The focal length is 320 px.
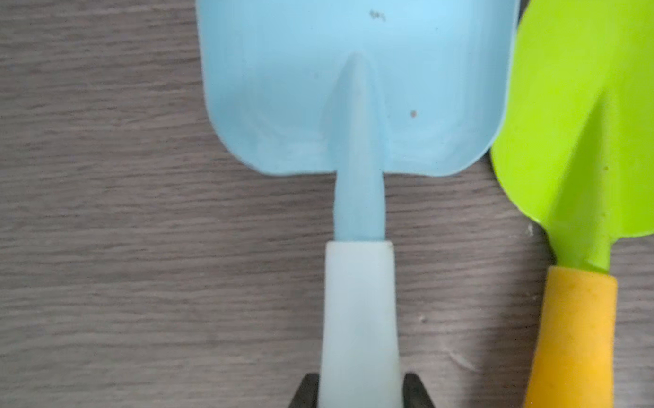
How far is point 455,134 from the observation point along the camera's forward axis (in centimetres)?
9.5

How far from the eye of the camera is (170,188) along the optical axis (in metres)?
0.114

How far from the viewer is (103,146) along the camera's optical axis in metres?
0.117

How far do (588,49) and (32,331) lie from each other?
8.09 inches

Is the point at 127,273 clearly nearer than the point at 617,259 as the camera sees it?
No

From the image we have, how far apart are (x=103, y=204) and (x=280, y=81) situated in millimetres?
75

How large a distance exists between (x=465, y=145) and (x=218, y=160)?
0.080 meters

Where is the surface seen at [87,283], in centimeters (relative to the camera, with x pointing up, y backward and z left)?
(-2.7, -12.1, 8.5)

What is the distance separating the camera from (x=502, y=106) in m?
0.090

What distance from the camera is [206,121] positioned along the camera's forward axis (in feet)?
0.362

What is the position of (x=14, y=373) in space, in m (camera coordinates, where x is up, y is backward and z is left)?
(-0.059, -0.127, 0.115)

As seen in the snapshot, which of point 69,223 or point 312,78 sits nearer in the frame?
point 312,78

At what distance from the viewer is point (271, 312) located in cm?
11.0

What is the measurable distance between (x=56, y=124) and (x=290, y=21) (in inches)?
3.49

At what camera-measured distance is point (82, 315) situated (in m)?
0.122

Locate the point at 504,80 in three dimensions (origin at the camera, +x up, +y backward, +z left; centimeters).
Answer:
(3.4, -8.9, -5.2)

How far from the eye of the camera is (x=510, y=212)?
9.6 cm

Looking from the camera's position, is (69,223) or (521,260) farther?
(69,223)

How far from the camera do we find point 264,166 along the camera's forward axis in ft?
0.332

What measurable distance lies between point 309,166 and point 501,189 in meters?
0.061

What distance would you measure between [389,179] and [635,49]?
0.255 ft
